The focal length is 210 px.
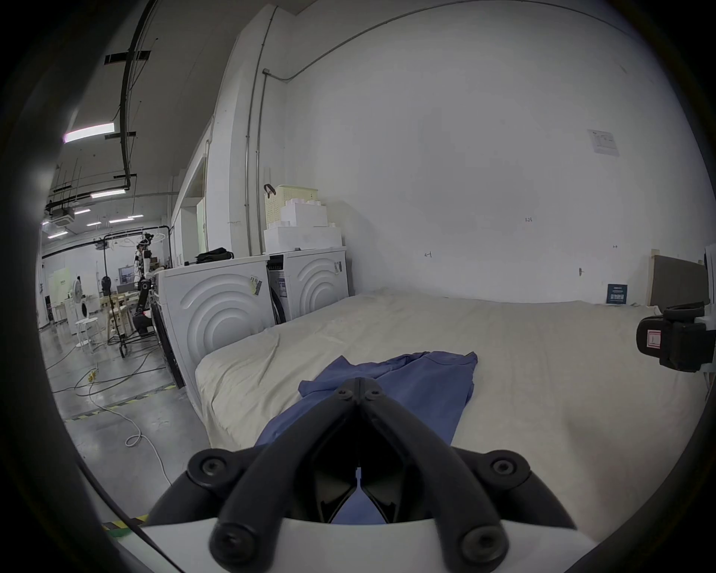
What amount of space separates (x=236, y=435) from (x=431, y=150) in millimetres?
1643

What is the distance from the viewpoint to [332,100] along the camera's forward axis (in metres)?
1.48

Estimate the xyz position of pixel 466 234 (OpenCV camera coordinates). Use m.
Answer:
(0.648, -0.315, 1.144)

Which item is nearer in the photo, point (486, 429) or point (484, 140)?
point (486, 429)

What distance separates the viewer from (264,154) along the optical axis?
1.77m

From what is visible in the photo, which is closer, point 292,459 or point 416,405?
point 292,459

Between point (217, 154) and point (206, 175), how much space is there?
45.0 centimetres

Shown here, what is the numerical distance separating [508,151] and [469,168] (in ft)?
0.93

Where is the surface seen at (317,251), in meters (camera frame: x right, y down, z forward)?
(-0.263, -0.227, 1.323)

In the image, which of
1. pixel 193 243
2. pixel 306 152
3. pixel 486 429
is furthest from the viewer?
pixel 193 243

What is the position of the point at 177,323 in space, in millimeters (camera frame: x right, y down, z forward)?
(-735, 148, 645)

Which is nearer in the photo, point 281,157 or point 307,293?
point 307,293

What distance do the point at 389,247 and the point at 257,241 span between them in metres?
1.25

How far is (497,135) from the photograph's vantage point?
34.20 inches

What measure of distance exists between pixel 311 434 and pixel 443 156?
1.47 m

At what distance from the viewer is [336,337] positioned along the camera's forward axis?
29.98 inches

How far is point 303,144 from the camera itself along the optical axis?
70.29 inches

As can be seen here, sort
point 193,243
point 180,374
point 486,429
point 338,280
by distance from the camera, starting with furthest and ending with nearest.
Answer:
point 193,243, point 338,280, point 180,374, point 486,429

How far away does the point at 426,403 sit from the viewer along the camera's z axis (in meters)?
0.36

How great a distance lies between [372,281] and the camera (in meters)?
1.62

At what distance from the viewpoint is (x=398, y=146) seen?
1261 millimetres

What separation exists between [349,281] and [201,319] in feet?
3.92

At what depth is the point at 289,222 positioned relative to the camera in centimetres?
123.5
